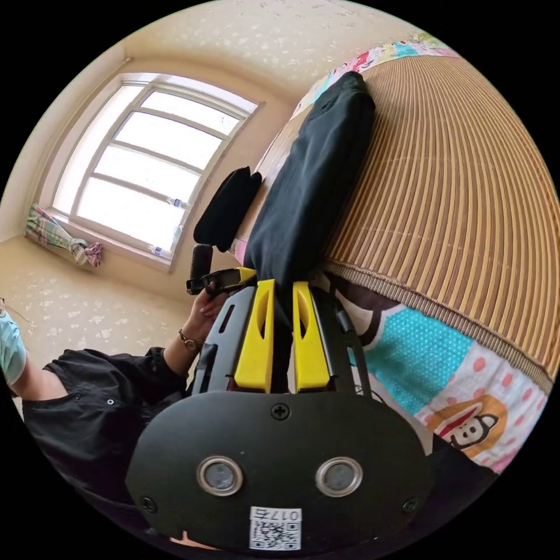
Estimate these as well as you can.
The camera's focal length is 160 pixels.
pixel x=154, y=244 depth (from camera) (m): 1.2
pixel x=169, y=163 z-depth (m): 1.0
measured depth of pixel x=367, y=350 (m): 0.1
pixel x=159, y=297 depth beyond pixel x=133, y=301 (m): 0.3
